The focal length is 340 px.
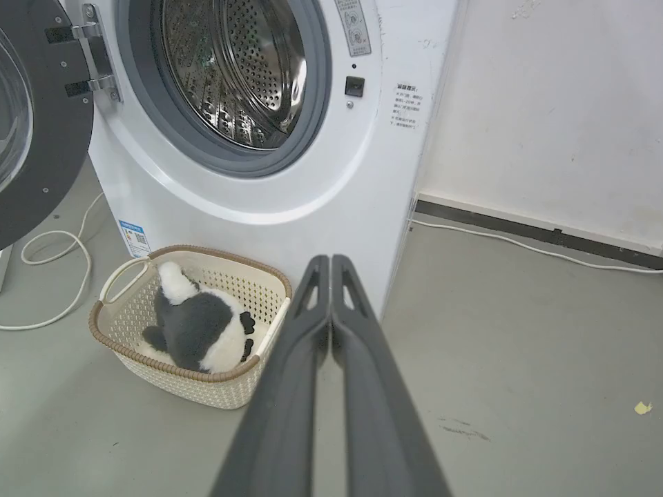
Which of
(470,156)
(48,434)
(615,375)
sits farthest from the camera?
(470,156)

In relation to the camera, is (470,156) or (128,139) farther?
(470,156)

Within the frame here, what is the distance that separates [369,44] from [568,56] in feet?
1.976

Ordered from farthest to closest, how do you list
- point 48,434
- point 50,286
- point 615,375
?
point 50,286, point 615,375, point 48,434

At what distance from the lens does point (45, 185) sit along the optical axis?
1.622 ft

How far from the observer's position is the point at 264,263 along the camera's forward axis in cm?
62.8

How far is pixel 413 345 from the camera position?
69.7 cm

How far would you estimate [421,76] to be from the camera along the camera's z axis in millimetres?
359

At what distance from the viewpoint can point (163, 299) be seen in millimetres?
620

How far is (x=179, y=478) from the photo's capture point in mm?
488

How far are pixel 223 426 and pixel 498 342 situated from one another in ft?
1.824

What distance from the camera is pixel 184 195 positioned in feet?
1.990

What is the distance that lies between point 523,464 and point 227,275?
0.598 metres

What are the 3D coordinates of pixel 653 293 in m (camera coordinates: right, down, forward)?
(0.802, 0.113, 0.837)

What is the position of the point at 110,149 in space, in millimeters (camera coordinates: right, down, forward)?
(-402, -181, 597)

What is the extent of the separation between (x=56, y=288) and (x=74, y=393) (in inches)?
11.84

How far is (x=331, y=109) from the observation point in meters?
0.434

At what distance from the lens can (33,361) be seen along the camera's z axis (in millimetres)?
607

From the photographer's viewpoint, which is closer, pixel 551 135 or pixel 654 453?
pixel 654 453

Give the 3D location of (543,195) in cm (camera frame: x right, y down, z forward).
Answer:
(55.6, -14.1, 89.8)

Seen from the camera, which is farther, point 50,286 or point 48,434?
point 50,286

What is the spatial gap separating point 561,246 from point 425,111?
802 mm

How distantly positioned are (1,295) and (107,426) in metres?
0.462
